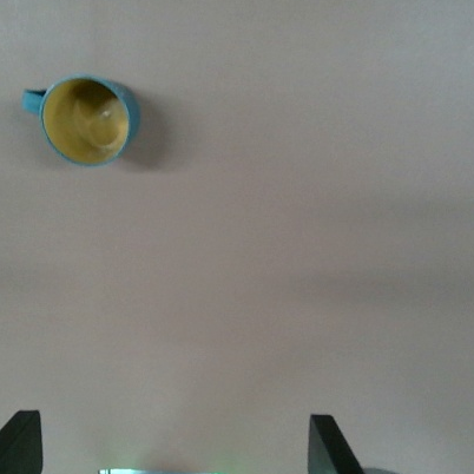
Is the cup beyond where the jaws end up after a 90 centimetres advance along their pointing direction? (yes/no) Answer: no
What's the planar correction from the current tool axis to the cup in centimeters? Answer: 12.0 centimetres to the left and 17.2 centimetres up should do it.
